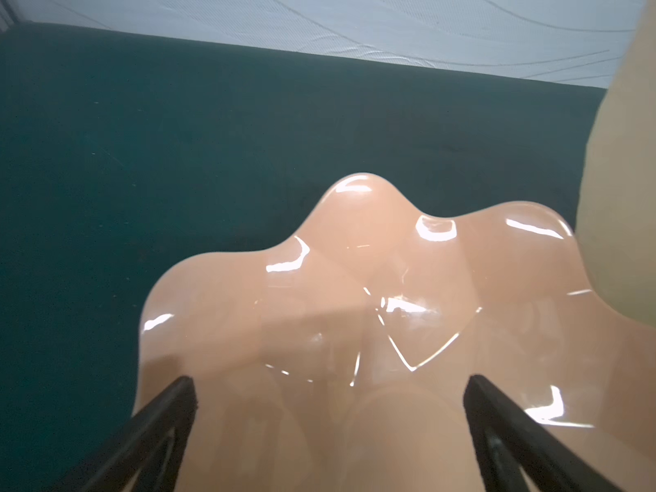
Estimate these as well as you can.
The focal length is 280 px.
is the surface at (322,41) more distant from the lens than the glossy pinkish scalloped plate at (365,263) yep
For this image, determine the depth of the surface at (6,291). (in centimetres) 15.6 centimetres
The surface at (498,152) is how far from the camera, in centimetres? 29.3 centimetres
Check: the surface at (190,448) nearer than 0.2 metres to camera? yep
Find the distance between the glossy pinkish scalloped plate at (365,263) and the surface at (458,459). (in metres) 0.103 metres
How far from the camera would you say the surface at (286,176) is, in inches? 9.1 inches
